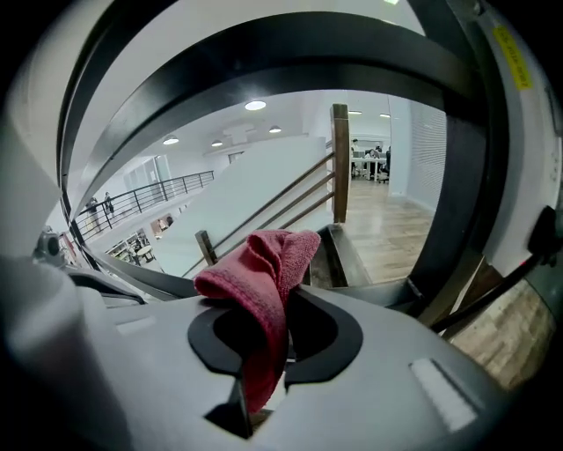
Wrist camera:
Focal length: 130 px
<question>Which one is closer to the lens, the point at (228, 149) or the point at (397, 186), in this image?</question>
<answer>The point at (397, 186)</answer>
<question>The point at (215, 128) closer than the point at (369, 225)? (Y/N)</question>
<answer>N</answer>
<question>Quick one: the point at (203, 206) nearer the lens than the point at (311, 149)? (Y/N)</question>
<answer>N</answer>
<question>Using depth, how far is the point at (215, 128) from the point at (228, 149) in m?</question>
<answer>1.30 m</answer>
<question>How much distance separates the camera from the point at (338, 267) in m?</question>
<answer>1.00 m</answer>
